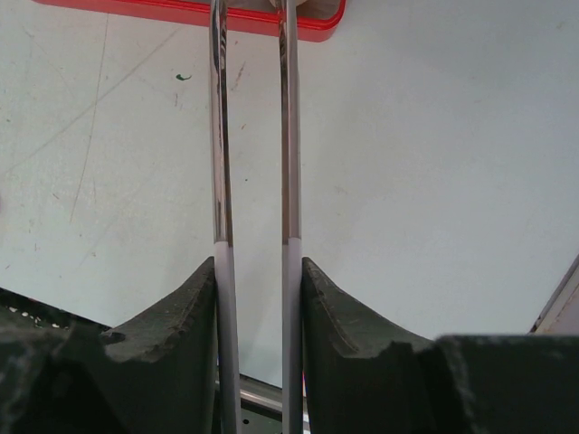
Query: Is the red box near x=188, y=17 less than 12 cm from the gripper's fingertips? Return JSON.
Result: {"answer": false}
